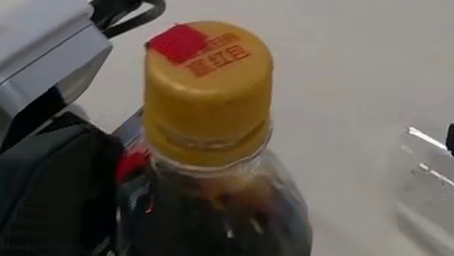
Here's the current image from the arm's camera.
**Question:** Find the true width of the orange-yellow cap.
**Answer:** Probably around 1.1 in.

**Question:** Compute the norm of the vector from the bottle at (215, 227) to the orange-yellow cap at (209, 69).
**Answer:** Roughly 1.6 in.

**Question:** Compute the depth of the orange-yellow cap in camera coordinates.
**Answer:** Looks like 4.5 in.

**Question:** Estimate how far from the lens the bottle at (215, 227) is.
**Answer:** Depth: 5.2 in.

